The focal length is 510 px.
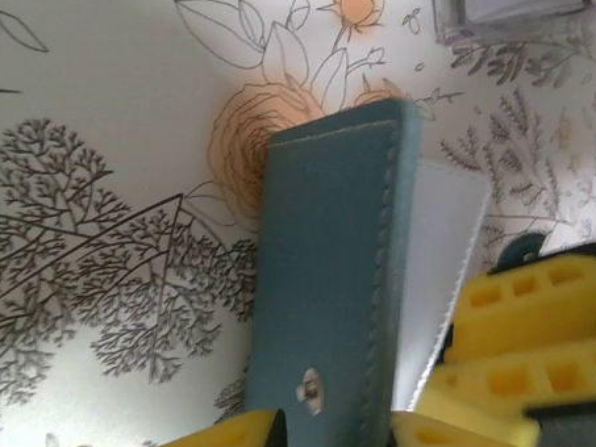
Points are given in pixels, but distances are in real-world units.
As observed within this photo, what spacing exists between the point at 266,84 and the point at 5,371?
0.093 metres

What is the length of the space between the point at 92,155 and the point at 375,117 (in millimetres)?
64

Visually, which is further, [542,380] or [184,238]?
[184,238]

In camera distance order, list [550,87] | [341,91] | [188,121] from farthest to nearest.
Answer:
[550,87]
[341,91]
[188,121]

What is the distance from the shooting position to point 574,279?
0.145 meters

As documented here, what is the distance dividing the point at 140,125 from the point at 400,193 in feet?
0.214

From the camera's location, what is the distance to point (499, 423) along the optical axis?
0.105 meters

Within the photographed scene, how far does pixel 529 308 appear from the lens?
0.140 m

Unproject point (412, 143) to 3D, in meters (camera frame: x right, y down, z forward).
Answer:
(0.021, -0.015, 0.094)

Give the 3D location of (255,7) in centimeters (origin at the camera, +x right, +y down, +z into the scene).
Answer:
(-1.1, -5.7, 13.7)

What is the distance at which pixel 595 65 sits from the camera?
0.246 meters

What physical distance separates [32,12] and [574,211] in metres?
0.241

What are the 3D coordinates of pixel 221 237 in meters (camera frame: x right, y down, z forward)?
(-0.020, 0.004, 0.138)

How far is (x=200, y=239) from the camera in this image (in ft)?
0.441

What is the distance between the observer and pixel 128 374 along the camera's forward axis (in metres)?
0.127

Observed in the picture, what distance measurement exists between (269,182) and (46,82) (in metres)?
0.056

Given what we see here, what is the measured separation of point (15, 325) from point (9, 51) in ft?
0.185

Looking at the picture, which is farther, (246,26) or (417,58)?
(417,58)

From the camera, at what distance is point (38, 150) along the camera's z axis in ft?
0.364

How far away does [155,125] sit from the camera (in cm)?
12.5

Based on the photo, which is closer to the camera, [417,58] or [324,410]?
[324,410]

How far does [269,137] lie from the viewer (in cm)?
14.3

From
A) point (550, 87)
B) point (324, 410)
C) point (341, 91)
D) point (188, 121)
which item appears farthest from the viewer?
point (550, 87)
